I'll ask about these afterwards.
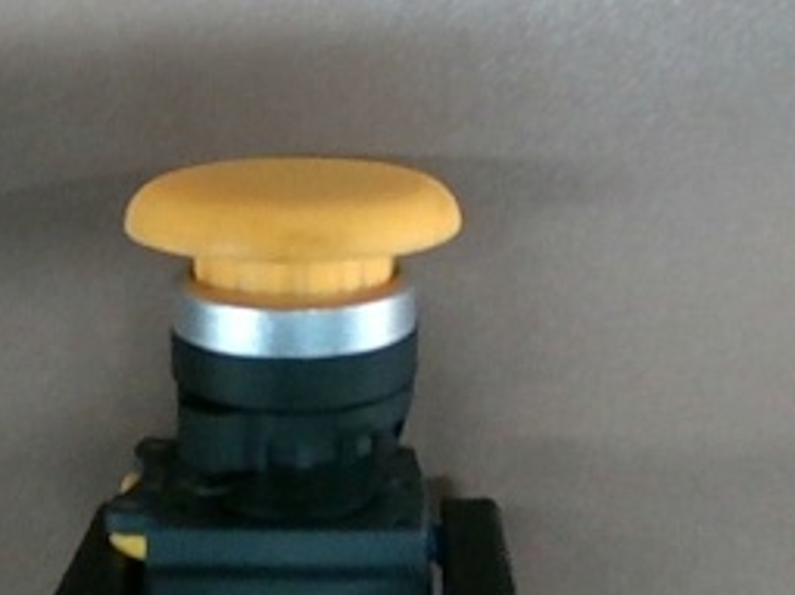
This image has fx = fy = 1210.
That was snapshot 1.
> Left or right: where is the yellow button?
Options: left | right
left
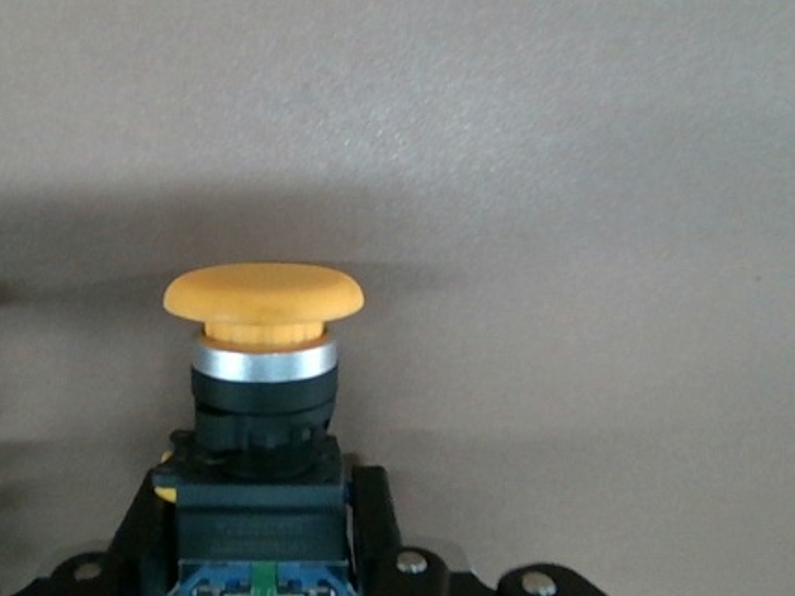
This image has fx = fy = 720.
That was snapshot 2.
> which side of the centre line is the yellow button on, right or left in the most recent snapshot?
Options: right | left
left
